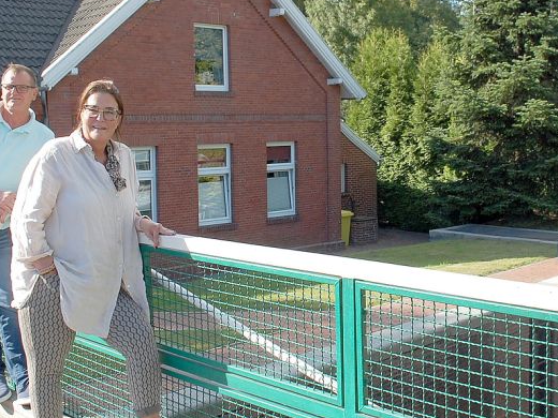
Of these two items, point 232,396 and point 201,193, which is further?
point 201,193

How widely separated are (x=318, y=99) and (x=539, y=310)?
17702 millimetres

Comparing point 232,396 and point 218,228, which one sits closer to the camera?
point 232,396

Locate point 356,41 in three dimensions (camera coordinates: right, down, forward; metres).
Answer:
(4.21, -9.10, 43.73)

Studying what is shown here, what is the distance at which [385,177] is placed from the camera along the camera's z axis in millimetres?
24045

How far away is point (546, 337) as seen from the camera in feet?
9.71

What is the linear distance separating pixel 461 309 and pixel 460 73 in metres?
15.7

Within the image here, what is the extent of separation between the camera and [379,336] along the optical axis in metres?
3.54

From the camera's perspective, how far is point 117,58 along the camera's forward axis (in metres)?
16.1

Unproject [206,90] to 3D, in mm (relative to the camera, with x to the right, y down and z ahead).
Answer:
(-1546, -2554, 17675)

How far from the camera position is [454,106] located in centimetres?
2004

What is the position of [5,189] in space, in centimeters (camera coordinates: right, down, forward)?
(-150, -11, 465)

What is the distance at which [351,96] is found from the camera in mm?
21175

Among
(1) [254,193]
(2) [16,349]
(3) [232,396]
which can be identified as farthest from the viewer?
(1) [254,193]

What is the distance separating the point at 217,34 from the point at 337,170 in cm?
466

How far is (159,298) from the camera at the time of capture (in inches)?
167

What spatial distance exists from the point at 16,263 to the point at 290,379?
1.35m

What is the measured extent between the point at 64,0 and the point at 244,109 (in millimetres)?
4409

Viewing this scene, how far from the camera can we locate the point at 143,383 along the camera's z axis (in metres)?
3.83

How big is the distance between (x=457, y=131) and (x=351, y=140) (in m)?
3.00

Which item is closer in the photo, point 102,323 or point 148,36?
point 102,323

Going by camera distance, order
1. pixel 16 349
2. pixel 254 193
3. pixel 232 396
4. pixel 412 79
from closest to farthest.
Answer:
pixel 232 396
pixel 16 349
pixel 254 193
pixel 412 79

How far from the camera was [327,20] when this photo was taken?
4338 centimetres
